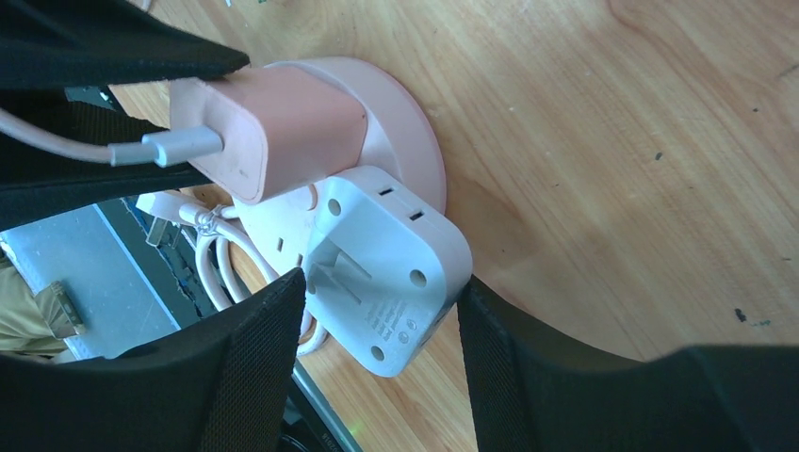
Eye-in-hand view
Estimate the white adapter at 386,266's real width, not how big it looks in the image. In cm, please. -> 5.2 cm
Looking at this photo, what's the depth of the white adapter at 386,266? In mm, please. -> 124 mm
